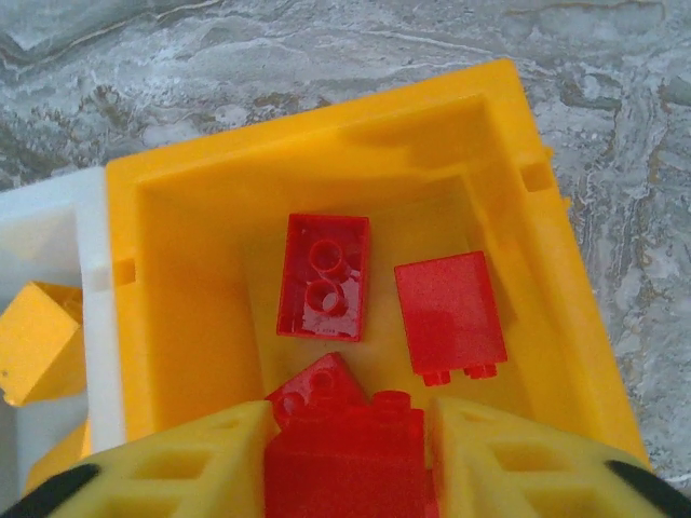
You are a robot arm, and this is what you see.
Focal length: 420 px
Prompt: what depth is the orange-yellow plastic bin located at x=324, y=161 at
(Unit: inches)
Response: 5.0 inches

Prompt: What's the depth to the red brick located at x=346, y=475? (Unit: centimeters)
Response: 7.8 centimeters

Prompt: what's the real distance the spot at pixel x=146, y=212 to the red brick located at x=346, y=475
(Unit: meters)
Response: 0.091 meters

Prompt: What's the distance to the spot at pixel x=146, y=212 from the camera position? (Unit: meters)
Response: 0.122 meters

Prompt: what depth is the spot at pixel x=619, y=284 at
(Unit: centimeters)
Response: 17.0 centimeters

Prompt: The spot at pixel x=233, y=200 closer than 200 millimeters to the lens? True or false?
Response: true

